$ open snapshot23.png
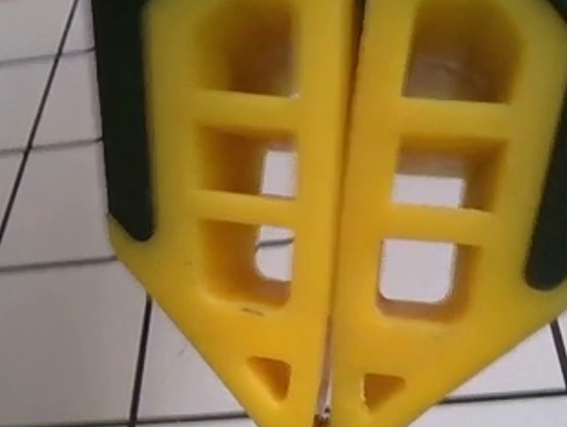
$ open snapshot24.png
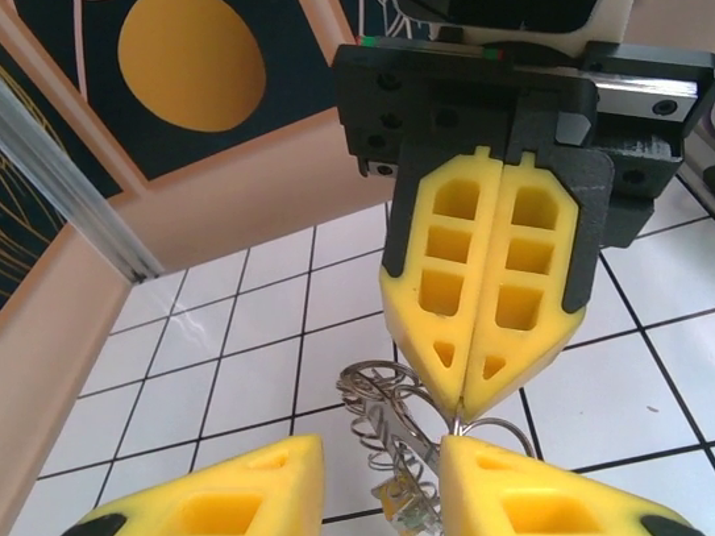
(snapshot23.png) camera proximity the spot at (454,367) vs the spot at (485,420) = the spot at (454,367)
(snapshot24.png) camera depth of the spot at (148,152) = 0.725 m
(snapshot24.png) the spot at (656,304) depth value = 0.403 m
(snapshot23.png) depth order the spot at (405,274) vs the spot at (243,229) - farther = the spot at (405,274)
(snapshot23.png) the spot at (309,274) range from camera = 0.080 m
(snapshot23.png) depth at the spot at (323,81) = 0.073 m
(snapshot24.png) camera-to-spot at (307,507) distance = 0.079 m
